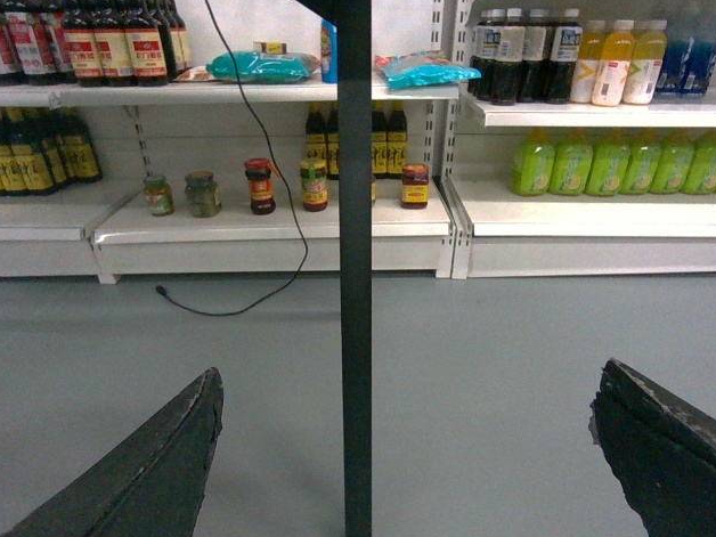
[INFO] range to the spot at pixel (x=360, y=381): 0.551 m
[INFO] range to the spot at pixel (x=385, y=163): 1.414 m
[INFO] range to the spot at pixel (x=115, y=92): 1.030 m
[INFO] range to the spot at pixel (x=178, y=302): 1.167 m
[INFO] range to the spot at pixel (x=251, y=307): 1.147 m
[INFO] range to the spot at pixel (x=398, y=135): 1.370 m
